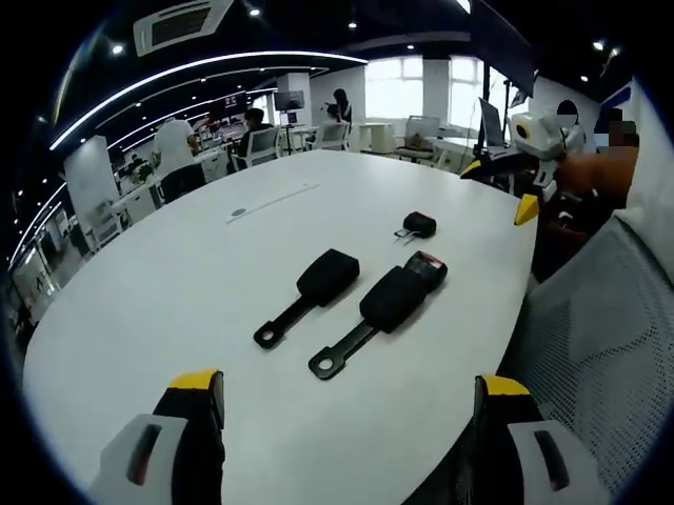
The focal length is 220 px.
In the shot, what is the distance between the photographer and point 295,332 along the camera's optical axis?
227 mm

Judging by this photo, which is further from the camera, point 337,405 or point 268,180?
point 268,180

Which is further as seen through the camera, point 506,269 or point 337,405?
point 506,269

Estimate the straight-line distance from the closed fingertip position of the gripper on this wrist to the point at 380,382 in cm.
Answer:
8.6

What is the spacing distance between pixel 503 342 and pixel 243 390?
0.282 meters

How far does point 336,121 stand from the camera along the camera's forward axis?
281.2 centimetres

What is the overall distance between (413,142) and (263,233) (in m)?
2.992

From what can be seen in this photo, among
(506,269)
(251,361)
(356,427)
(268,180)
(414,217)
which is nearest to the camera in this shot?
(356,427)

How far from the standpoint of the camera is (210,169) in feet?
7.511

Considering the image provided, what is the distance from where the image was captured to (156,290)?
273 mm

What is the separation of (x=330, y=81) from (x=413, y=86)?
7.272ft

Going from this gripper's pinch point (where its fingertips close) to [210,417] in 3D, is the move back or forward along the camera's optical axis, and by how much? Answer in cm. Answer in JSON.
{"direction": "back", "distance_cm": 5.6}

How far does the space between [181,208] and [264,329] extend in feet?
2.091

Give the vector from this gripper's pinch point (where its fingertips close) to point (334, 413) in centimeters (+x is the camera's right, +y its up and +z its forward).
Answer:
(-1.4, -6.6, 4.4)

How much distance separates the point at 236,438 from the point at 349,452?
0.321 feet

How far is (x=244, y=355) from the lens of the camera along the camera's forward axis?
203mm

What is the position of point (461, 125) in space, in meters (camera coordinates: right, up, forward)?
(2.115, 2.611, 3.053)

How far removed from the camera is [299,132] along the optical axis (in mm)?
3150

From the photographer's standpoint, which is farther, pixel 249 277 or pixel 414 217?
pixel 414 217

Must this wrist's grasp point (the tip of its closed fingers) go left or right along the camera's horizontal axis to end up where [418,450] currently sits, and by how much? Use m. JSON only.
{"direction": "right", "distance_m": 0.055}

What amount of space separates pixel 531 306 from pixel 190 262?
55.7 centimetres

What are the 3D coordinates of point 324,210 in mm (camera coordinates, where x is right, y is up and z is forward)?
(-45, 118, 450)

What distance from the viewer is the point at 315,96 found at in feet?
14.795

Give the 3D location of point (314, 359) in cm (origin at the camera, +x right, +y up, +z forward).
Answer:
(-3.1, -8.8, 20.0)

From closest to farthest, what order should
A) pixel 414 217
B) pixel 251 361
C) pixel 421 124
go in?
pixel 251 361 < pixel 414 217 < pixel 421 124

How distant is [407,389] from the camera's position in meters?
0.175

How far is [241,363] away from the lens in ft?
0.640
